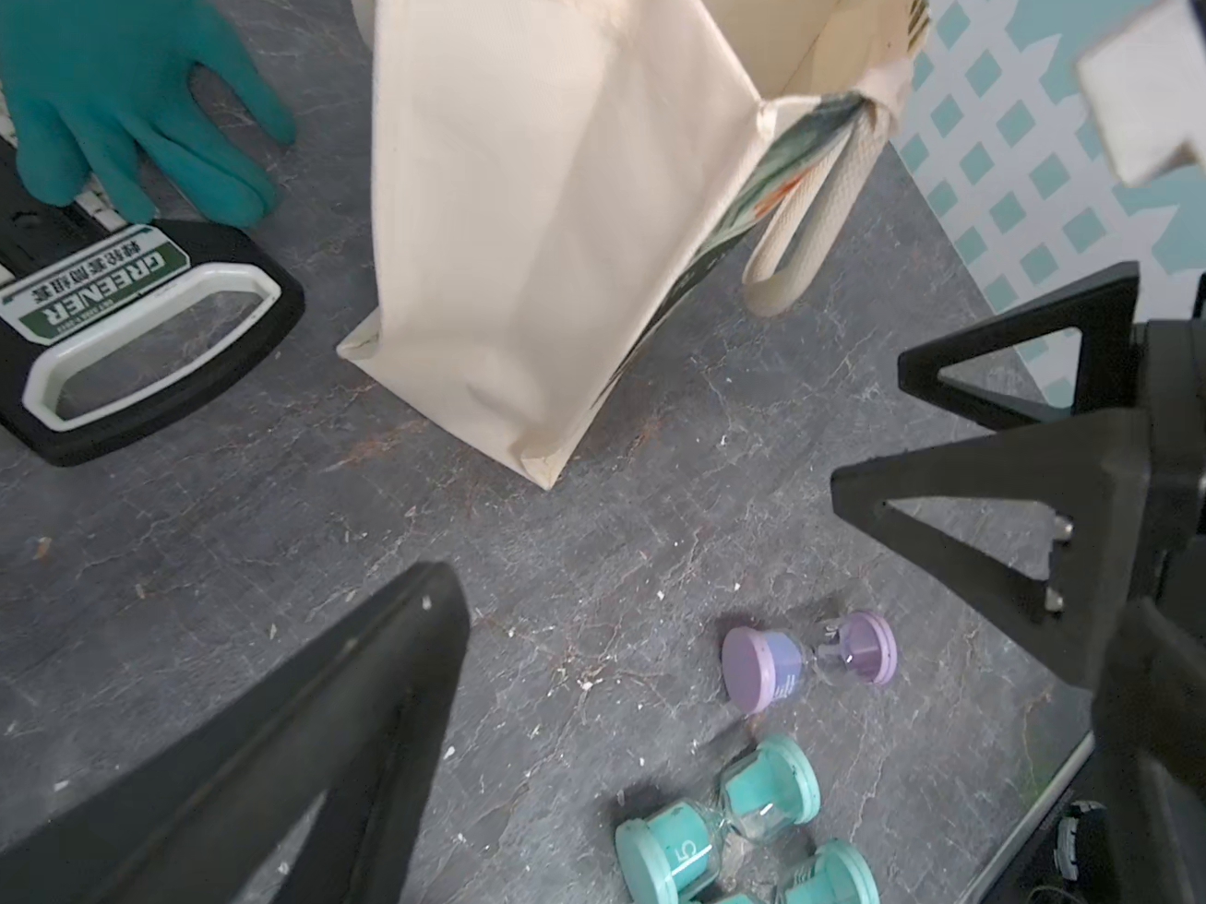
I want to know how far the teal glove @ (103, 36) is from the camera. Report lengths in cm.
Approx. 28.9 centimetres
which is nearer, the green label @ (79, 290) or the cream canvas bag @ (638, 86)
The cream canvas bag
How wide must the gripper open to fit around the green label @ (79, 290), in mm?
Approx. 31 millimetres
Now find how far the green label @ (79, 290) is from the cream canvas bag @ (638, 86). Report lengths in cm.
Approx. 29.3 centimetres
